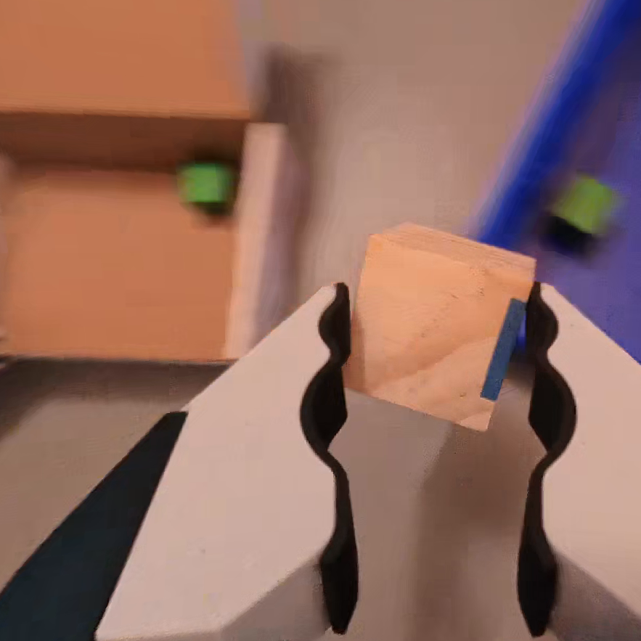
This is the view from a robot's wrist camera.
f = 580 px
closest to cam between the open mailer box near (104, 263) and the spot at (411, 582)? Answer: the spot at (411, 582)
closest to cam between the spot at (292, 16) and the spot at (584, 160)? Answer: the spot at (584, 160)
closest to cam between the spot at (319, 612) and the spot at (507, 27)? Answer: the spot at (319, 612)
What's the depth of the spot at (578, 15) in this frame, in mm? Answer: about 302 mm
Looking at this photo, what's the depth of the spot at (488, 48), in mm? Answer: about 310 mm
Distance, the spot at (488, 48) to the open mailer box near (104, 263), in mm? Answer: about 232 mm
